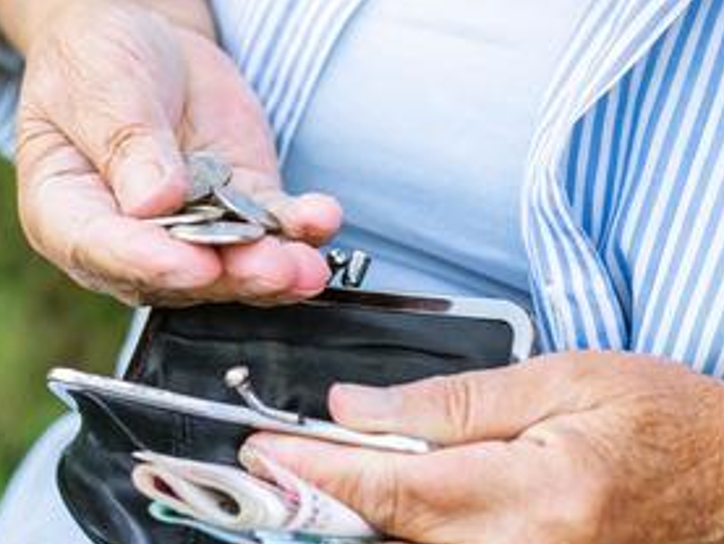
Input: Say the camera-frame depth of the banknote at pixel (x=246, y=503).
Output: 69.3 cm
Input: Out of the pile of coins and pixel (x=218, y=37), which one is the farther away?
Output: pixel (x=218, y=37)
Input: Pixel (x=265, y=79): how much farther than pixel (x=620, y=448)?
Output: 14.4 cm
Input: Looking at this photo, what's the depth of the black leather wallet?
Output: 72.1 cm
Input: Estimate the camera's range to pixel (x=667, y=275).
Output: 76.8 cm
